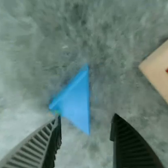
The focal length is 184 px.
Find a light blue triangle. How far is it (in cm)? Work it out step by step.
Position in the image: (72, 99)
Endpoints: (52, 99), (89, 99)
Apparent size = 89 - 52 = 37 px
Real size ≈ 2.3 cm
Depth = focal length · real size / apparent size = 184 · 2.3 / 37 = 11.4 cm
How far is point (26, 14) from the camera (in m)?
0.09
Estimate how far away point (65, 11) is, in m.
0.09
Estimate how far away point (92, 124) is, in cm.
12.9
